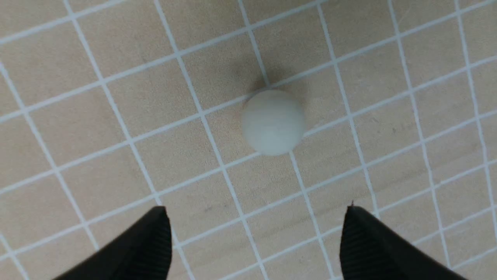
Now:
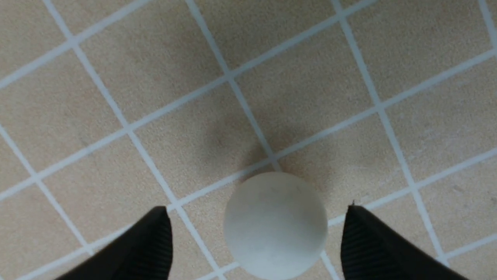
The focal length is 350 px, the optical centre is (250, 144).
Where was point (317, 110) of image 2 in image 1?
[299, 58]
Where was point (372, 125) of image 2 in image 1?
[330, 72]
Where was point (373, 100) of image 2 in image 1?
[331, 57]
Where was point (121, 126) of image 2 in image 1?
[173, 52]
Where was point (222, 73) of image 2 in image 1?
[244, 25]
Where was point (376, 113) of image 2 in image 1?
[332, 65]
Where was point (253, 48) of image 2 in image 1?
[266, 13]
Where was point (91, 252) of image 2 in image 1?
[132, 145]
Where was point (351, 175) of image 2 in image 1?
[315, 104]
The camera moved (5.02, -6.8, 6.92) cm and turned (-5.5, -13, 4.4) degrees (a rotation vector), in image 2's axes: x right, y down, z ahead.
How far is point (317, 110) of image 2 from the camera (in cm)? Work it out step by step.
Same point in image 1: (299, 58)
Lens distortion: small
With the camera's turn undone = (299, 58) rotated by (5.5, 13, -4.4) degrees = (378, 8)
Disparity in y = 8 − 110 = -102 px
Pixels from centre = 8 − 144 = -136 px
Depth = (focal length × move down − pixels from centre × move ahead) ÷ disparity = (350 × (-6.8) − (-136) × 6.92) ÷ (-102) = (-2380 − (-941.12)) ÷ (-102) = -1438.88 ÷ (-102) = 14.1 cm
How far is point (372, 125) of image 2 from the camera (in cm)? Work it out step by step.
Same point in image 1: (330, 72)
Lens distortion: small
With the camera's turn undone = (330, 72) rotated by (5.5, 13, -4.4) degrees = (415, 19)
Disparity in y = 19 − 125 = -106 px
Pixels from centre = 19 − 144 = -125 px
Depth = (focal length × move down − pixels from centre × move ahead) ÷ disparity = (350 × (-6.8) − (-125) × 6.92) ÷ (-106) = (-2380 − (-865)) ÷ (-106) = -1515 ÷ (-106) = 14.3 cm
